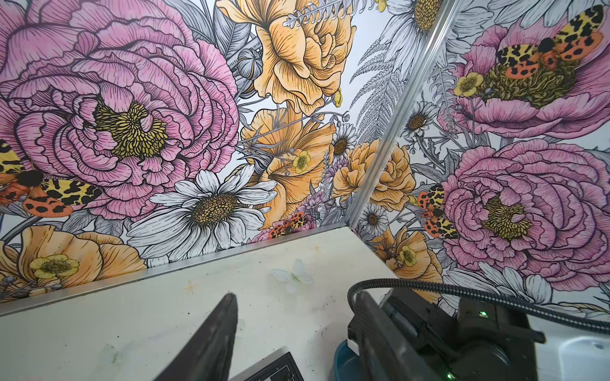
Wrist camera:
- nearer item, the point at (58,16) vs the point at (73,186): The point at (58,16)
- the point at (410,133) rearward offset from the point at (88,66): 0.420 m
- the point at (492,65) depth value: 0.546 m
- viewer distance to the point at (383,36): 0.549 m
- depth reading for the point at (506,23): 0.521 m
